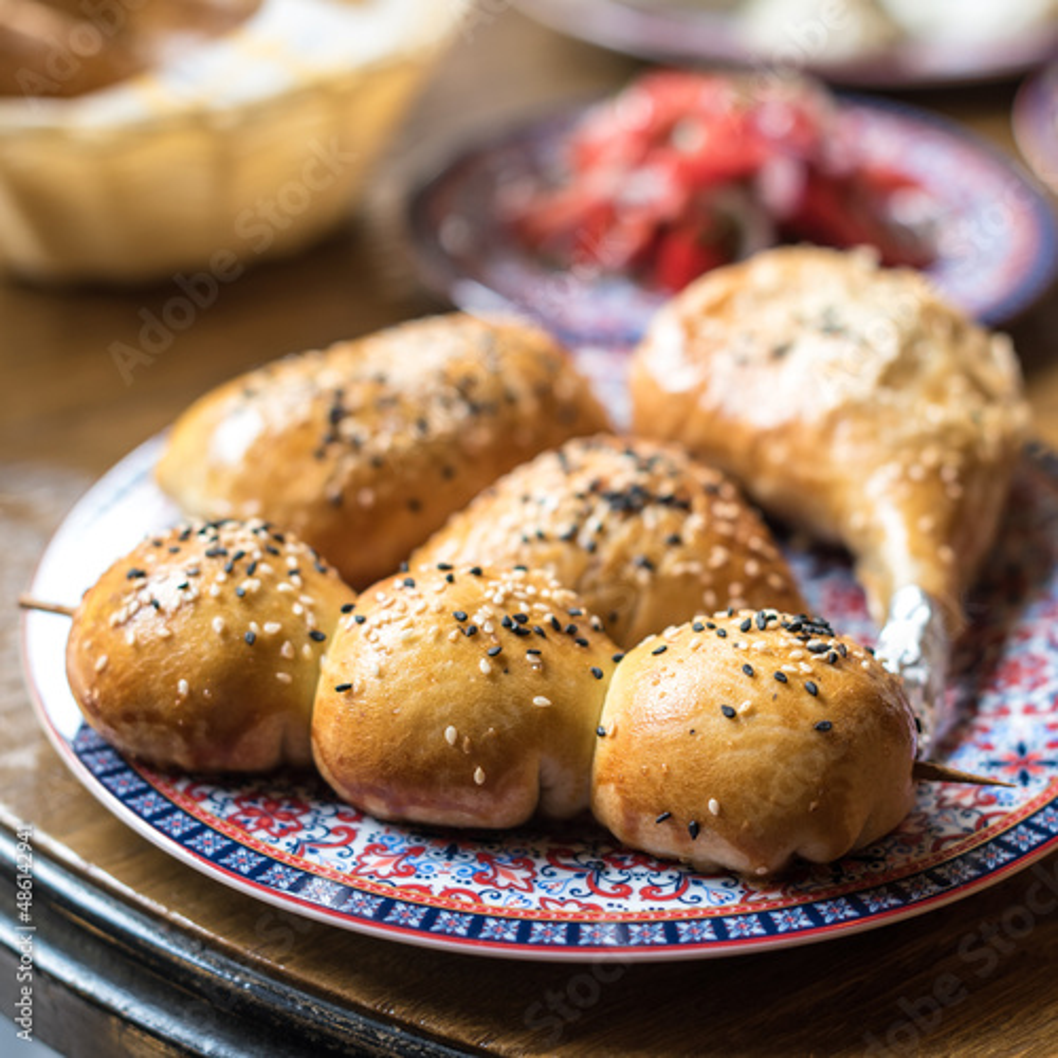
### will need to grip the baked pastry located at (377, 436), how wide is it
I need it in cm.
5.3 centimetres

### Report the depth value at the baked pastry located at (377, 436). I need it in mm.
504 millimetres

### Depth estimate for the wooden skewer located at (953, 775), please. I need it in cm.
42.3 centimetres

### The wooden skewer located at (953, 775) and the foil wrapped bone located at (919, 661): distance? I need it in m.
0.034 metres

